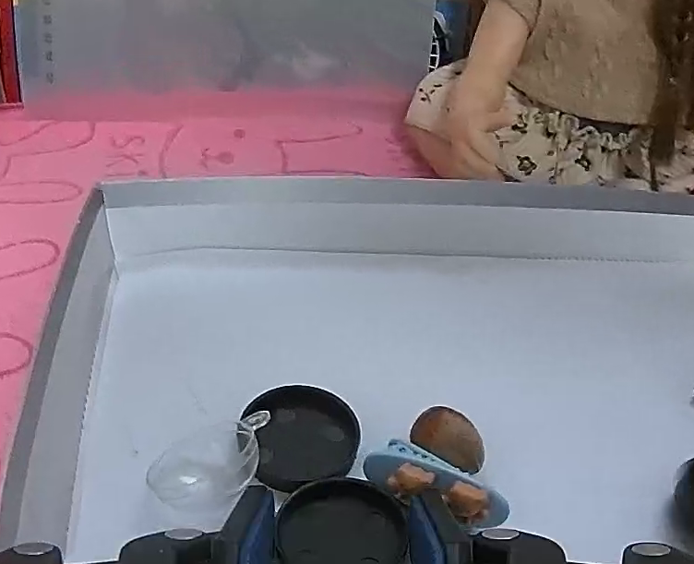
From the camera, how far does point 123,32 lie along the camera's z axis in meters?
0.35

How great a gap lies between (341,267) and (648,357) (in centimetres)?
11.9

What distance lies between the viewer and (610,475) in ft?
0.63

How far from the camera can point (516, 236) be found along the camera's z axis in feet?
0.88

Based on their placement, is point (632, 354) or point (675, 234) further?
point (675, 234)

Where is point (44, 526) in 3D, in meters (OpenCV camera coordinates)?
(-0.073, 0.058, 0.147)

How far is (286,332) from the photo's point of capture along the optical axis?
228mm

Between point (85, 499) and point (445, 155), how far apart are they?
213mm

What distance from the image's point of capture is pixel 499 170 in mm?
311

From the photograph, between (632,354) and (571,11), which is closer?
(632,354)

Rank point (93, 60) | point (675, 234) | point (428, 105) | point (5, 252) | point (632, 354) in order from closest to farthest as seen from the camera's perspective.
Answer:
1. point (632, 354)
2. point (5, 252)
3. point (675, 234)
4. point (428, 105)
5. point (93, 60)

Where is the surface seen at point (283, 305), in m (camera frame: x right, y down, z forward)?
(-0.022, 0.008, 0.239)

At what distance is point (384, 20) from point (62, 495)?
30.3cm

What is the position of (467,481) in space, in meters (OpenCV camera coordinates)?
(0.030, 0.050, 0.166)

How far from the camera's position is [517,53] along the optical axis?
0.30m

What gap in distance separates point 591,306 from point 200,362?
0.483 feet

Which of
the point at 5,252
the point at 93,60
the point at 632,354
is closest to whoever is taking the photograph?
the point at 632,354

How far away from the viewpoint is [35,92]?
34.7 cm

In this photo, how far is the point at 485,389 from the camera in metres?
0.22

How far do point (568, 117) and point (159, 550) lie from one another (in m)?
0.29

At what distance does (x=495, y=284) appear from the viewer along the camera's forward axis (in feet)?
0.85

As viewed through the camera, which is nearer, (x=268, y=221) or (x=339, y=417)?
(x=339, y=417)

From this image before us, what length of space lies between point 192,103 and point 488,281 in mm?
200
